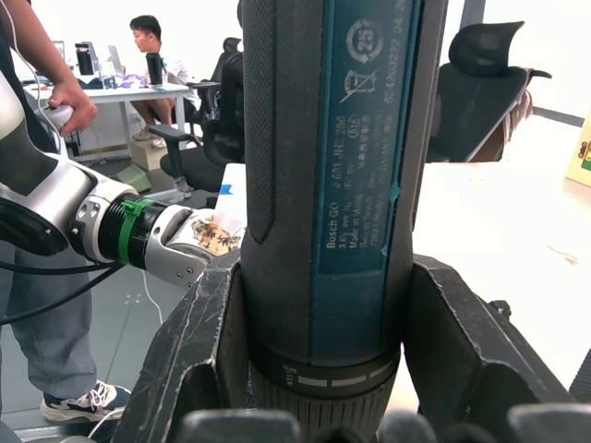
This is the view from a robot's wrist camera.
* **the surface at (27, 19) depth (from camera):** 0.683m
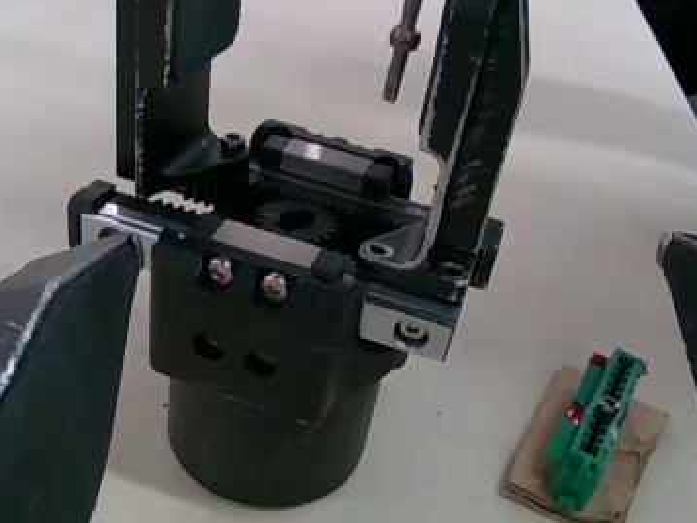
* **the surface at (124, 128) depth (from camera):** 0.141m
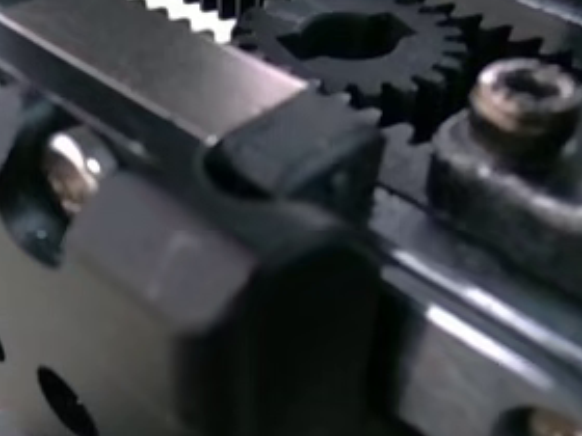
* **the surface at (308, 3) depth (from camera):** 0.069m
